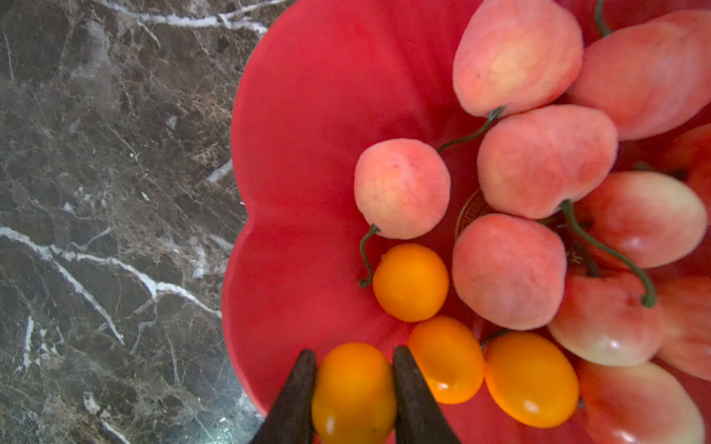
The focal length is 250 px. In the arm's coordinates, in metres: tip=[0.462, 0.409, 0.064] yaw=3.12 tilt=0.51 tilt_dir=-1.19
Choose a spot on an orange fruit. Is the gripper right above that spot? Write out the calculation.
Orange fruit: pixel (354, 392)
Where the gripper would land: (355, 362)
Offset right in the image ≈ 0.003 m
Offset up in the image ≈ 0.000 m
Image right, in the arm's axes = (cos(yaw), sin(yaw)) = (cos(3.12), sin(3.12)) = (-1.000, 0.022)
Image up, in the arm's axes = (-sin(yaw), cos(yaw)) = (-0.022, -1.000)
Move = offset right * image right + offset up * image up = 0.003 * (-1.000, 0.022) + 0.000 * (-0.022, -1.000) = (-0.003, 0.000) m
Target = tip + move = (0.462, 0.409) + (-0.003, 0.000) = (0.459, 0.409) m
Distance to move = sqrt((-0.003)^2 + 0.000^2) = 0.003 m
Lined up (within 0.02 m)? 0.003 < 0.02, so yes
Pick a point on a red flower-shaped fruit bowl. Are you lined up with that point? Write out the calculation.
Red flower-shaped fruit bowl: pixel (307, 115)
Where the gripper would land: (355, 362)
Offset right in the image ≈ -0.022 m
Offset up in the image ≈ 0.092 m
Image right, in the arm's axes = (cos(yaw), sin(yaw)) = (cos(3.12), sin(3.12)) = (-1.000, 0.022)
Image up, in the arm's axes = (-sin(yaw), cos(yaw)) = (-0.022, -1.000)
Move = offset right * image right + offset up * image up = -0.022 * (-1.000, 0.022) + 0.092 * (-0.022, -1.000) = (0.020, -0.092) m
Target = tip + move = (0.462, 0.409) + (0.020, -0.092) = (0.482, 0.317) m
Distance to move = sqrt(0.020^2 + (-0.092)^2) = 0.094 m
Lined up (within 0.02 m)? 0.094 >= 0.02, so no
